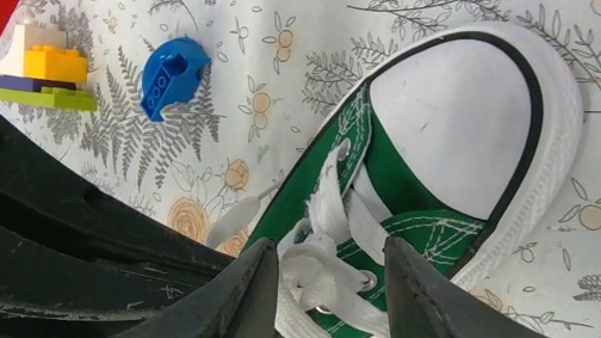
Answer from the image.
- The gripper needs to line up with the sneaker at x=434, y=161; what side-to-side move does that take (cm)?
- 3.6 cm to the right.
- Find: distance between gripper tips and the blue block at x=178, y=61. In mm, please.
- 200 mm.
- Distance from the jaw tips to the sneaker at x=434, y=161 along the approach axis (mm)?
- 38 mm.
